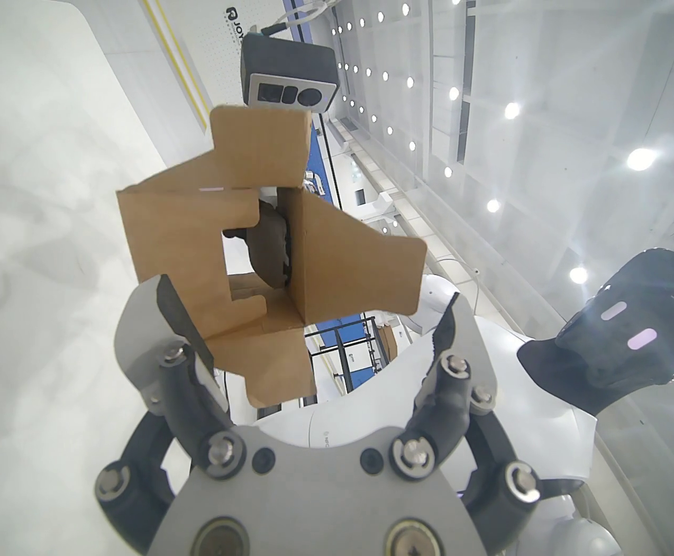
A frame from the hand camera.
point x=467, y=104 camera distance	14.2 feet
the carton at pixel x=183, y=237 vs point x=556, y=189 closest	the carton at pixel x=183, y=237
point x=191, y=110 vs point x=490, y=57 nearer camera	point x=191, y=110
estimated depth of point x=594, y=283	11.3 feet
